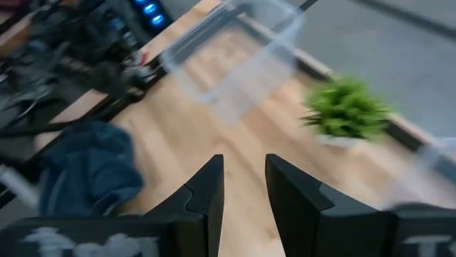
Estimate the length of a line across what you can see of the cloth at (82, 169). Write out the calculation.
True span ≈ 20.1 cm
Endpoints: (44, 169), (135, 169)
Span in pixels = 135 - 44 = 91 px
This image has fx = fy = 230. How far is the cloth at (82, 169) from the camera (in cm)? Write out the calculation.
Distance = focal length * true span / span in pixels = 230 * 20.1 / 91 = 50.8 cm
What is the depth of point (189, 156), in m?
0.55
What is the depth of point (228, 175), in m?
0.49
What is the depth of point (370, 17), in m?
1.53
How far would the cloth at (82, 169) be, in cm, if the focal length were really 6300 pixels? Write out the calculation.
Distance = focal length * true span / span in pixels = 6300 * 20.1 / 91 = 1391.5 cm
